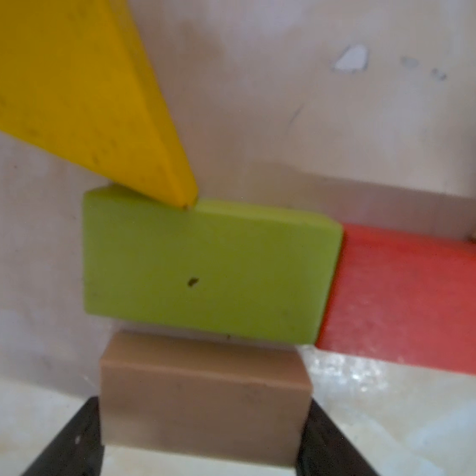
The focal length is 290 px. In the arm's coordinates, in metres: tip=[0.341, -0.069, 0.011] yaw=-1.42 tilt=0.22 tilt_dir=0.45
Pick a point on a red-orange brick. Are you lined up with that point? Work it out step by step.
Red-orange brick: at (447, 304)
Where the gripper would land: (197, 412)
Gap right in the picture ≈ 0.059 m
Gap up in the picture ≈ 0.046 m
Picture right, in the arm's axes = (cos(yaw), sin(yaw)) = (cos(-1.42), sin(-1.42)) = (0.150, -0.989)
Picture up, in the arm's axes = (-sin(yaw), cos(yaw)) = (0.989, 0.150)
Move = gap right × picture right + gap up × picture up = 0.059 × (0.150, -0.989) + 0.046 × (0.989, 0.150) = (0.054, -0.051) m
Target = tip + move = (0.341, -0.069) + (0.054, -0.051) = (0.395, -0.120) m
Length of the move = √(0.054² + (-0.051)²) = 0.074 m
Lined up (within 0.02 m)? 0.074 ≥ 0.02, so no
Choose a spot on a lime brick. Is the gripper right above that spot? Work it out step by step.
Lime brick: at (204, 272)
Where the gripper would land: (197, 412)
Gap right in the picture ≈ 0.002 m
Gap up in the picture ≈ 0.051 m
Picture right, in the arm's axes = (cos(yaw), sin(yaw)) = (cos(-1.42), sin(-1.42)) = (0.150, -0.989)
Picture up, in the arm's axes = (-sin(yaw), cos(yaw)) = (0.989, 0.150)
Move = gap right × picture right + gap up × picture up = 0.002 × (0.150, -0.989) + 0.051 × (0.989, 0.150) = (0.051, 0.006) m
Target = tip + move = (0.341, -0.069) + (0.051, 0.006) = (0.392, -0.063) m
Length of the move = √(0.051² + 0.006²) = 0.051 m
Lined up (within 0.02 m)? 0.051 ≥ 0.02, so no
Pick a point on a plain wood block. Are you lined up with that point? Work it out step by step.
Plain wood block: at (204, 387)
Where the gripper would land: (197, 412)
Gap right in the picture ≈ 0.002 m
Gap up in the picture ≈ 0.019 m
Picture right, in the arm's axes = (cos(yaw), sin(yaw)) = (cos(-1.42), sin(-1.42)) = (0.150, -0.989)
Picture up, in the arm's axes = (-sin(yaw), cos(yaw)) = (0.989, 0.150)
Move = gap right × picture right + gap up × picture up = 0.002 × (0.150, -0.989) + 0.019 × (0.989, 0.150) = (0.019, 0.001) m
Target = tip + move = (0.341, -0.069) + (0.019, 0.001) = (0.360, -0.068) m
Length of the move = √(0.019² + 0.001²) = 0.019 m
Lined up (within 0.02 m)? 0.019 < 0.02, so yes
